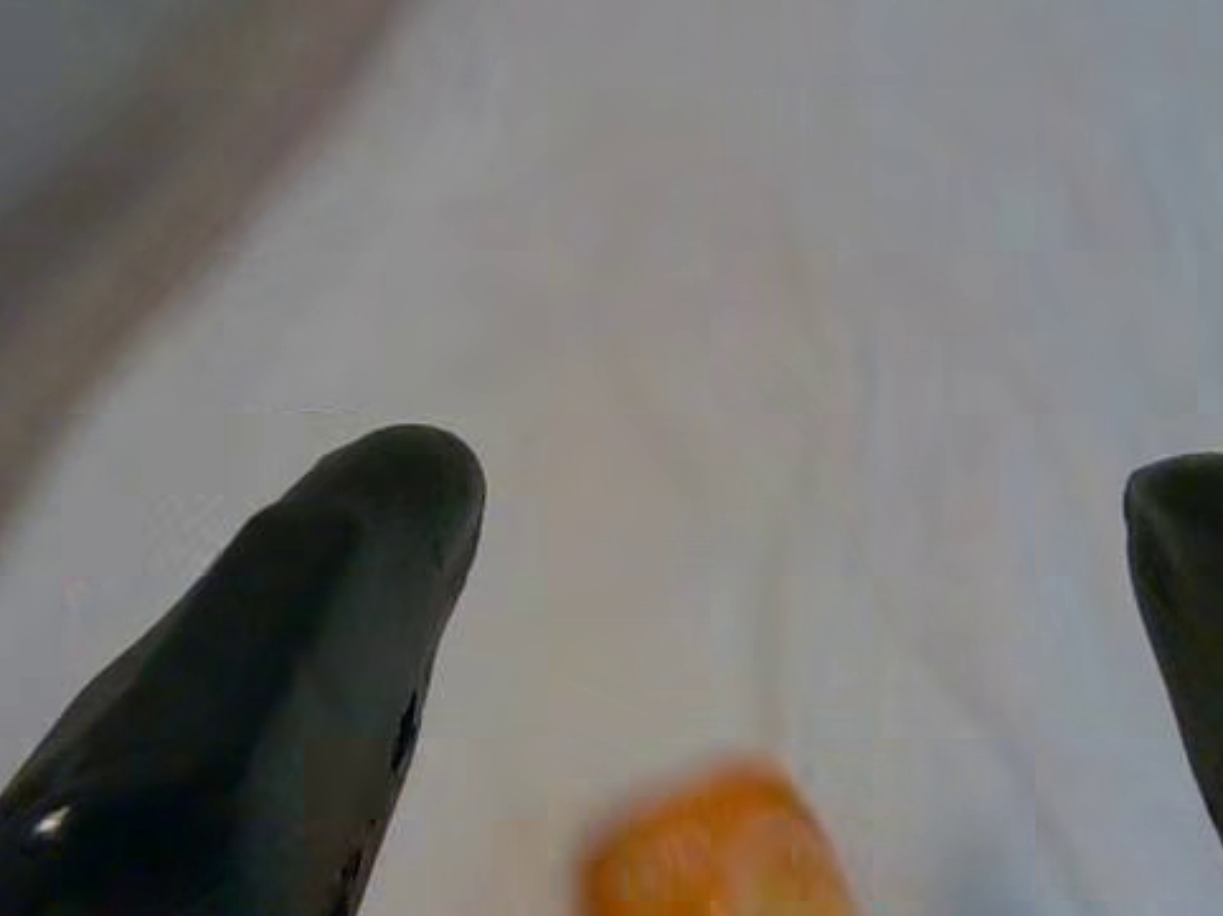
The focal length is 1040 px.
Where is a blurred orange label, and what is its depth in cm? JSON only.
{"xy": [716, 881], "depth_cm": 23.5}
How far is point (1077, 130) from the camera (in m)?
0.424
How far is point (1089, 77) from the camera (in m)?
0.448
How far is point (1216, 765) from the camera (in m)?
0.085
